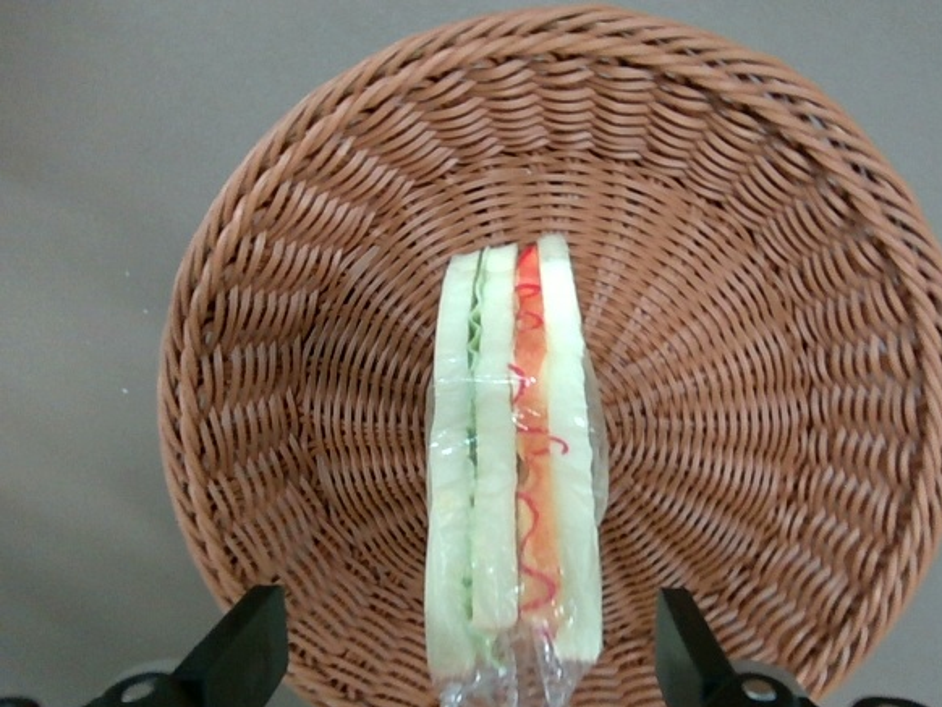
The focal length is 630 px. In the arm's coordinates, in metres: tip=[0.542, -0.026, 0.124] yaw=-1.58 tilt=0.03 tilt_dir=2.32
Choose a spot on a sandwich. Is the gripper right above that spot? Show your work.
Sandwich: pixel (513, 479)
Where the gripper would land: (477, 588)
Offset right in the image ≈ 0.010 m
Offset up in the image ≈ 0.024 m
Image right, in the arm's axes = (cos(yaw), sin(yaw)) = (cos(-1.58), sin(-1.58)) = (-0.009, -1.000)
Image up, in the arm's axes = (-sin(yaw), cos(yaw)) = (1.000, -0.009)
Move = offset right · image right + offset up · image up = 0.010 · (-0.009, -1.000) + 0.024 · (1.000, -0.009) = (0.024, -0.010) m
New position = tip + move = (0.542, -0.026) + (0.024, -0.010) = (0.566, -0.036) m
Length of the move = √(0.024² + (-0.010)²) = 0.026 m
Lined up (within 0.02 m)? 0.026 ≥ 0.02, so no
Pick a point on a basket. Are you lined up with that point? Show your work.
Basket: pixel (777, 292)
Where the gripper would land: (477, 588)
Offset right in the image ≈ 0.116 m
Offset up in the image ≈ 0.075 m
Image right, in the arm's axes = (cos(yaw), sin(yaw)) = (cos(-1.58), sin(-1.58)) = (-0.009, -1.000)
Image up, in the arm's axes = (-sin(yaw), cos(yaw)) = (1.000, -0.009)
Move = offset right · image right + offset up · image up = 0.116 · (-0.009, -1.000) + 0.075 · (1.000, -0.009) = (0.074, -0.117) m
New position = tip + move = (0.542, -0.026) + (0.074, -0.117) = (0.616, -0.143) m
Length of the move = √(0.074² + (-0.117)²) = 0.138 m
Lined up (within 0.02 m)? 0.138 ≥ 0.02, so no
